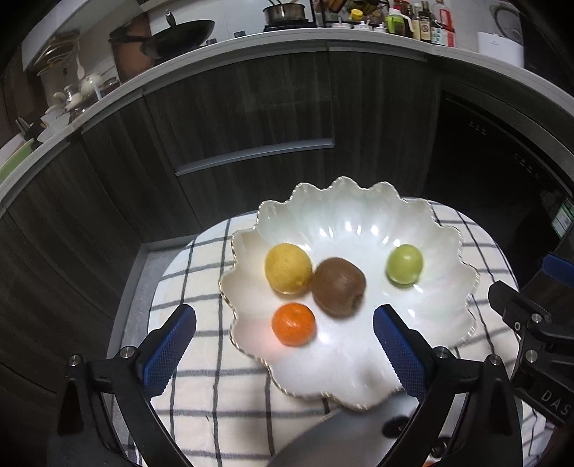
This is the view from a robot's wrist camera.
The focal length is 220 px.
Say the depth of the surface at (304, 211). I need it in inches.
12.4 in.

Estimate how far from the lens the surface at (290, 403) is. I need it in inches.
7.5 in.

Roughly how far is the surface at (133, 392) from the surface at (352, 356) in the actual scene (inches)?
8.6 in.

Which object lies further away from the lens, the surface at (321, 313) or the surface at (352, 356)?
The surface at (321, 313).

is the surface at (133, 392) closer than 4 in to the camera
Yes.

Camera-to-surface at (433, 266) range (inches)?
9.4 in.

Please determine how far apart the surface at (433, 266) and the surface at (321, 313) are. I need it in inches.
6.3 in.

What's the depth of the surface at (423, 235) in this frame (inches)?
10.2 in.

